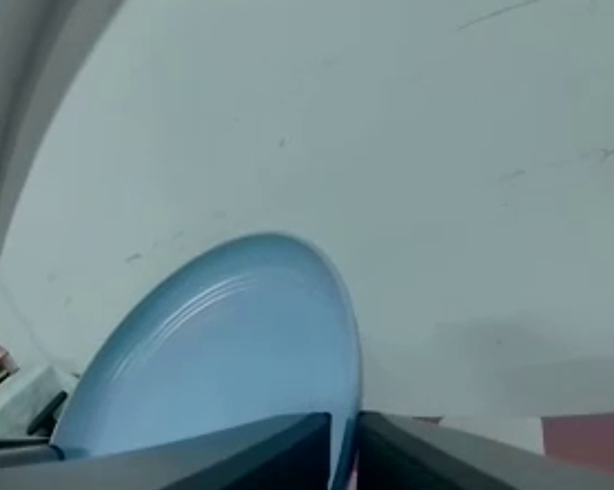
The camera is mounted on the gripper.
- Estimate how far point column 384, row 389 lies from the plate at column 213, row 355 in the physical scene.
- Somewhere around 14.4 inches.
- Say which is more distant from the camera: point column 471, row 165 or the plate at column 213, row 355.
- Point column 471, row 165 is the more distant one.
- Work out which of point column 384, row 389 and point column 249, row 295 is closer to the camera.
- Should be point column 249, row 295.
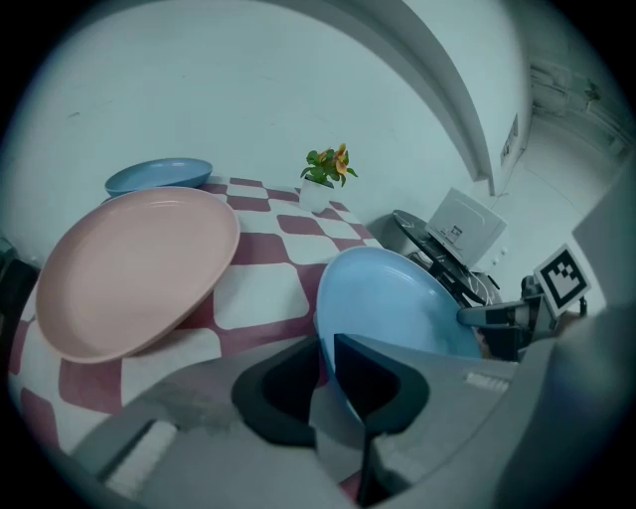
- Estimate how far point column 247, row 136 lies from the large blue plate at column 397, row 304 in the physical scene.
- Somewhere around 23.3 inches.
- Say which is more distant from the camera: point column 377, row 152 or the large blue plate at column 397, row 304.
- Point column 377, row 152 is the more distant one.
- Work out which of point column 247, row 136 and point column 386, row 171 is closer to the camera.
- Should be point column 247, row 136.
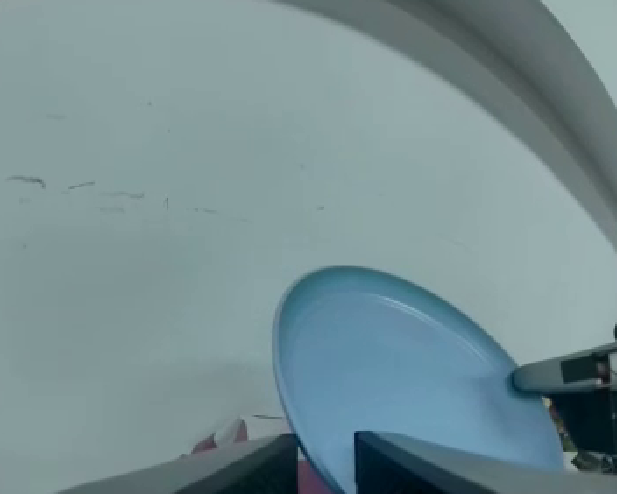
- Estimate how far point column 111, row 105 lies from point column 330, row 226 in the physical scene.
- Somewhere around 14.5 inches.
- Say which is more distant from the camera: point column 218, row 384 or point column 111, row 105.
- Point column 218, row 384 is the more distant one.
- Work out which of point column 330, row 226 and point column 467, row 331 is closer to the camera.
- Should be point column 467, row 331.
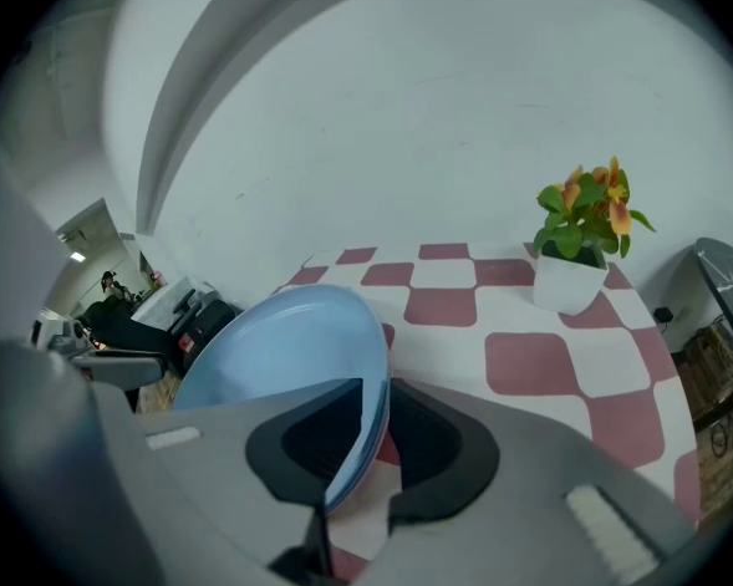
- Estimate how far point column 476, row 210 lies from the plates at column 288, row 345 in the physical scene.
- Somewhere around 17.3 inches.
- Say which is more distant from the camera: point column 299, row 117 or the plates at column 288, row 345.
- Point column 299, row 117 is the more distant one.
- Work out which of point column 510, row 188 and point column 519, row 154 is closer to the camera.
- Should be point column 519, row 154.
